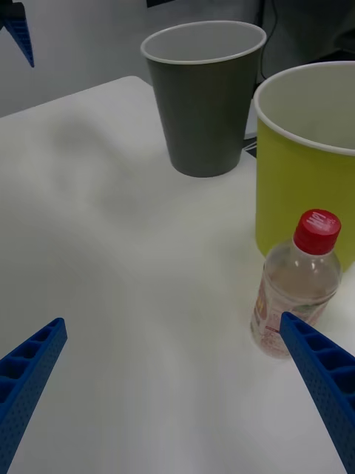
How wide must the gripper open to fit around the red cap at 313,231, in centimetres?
2.9 centimetres.
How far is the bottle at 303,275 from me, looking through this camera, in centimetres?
24.1 centimetres.
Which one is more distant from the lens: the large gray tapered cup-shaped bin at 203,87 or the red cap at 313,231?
The large gray tapered cup-shaped bin.
